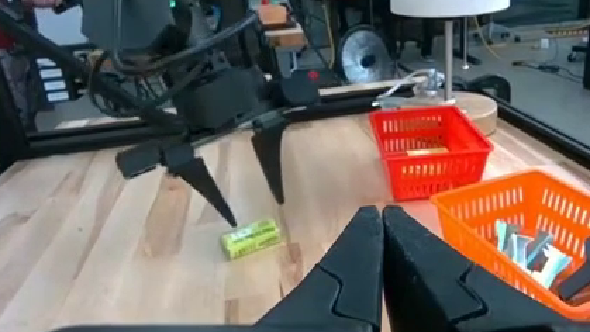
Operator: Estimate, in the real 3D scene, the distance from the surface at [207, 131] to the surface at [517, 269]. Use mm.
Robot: 266 mm
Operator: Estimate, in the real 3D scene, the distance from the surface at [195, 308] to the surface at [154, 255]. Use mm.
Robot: 99 mm
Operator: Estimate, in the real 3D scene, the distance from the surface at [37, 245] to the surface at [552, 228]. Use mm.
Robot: 495 mm
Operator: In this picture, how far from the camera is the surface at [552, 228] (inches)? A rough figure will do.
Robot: 15 in
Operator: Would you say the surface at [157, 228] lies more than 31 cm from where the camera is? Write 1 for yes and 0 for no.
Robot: 1
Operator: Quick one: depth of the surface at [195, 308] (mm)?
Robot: 371 mm
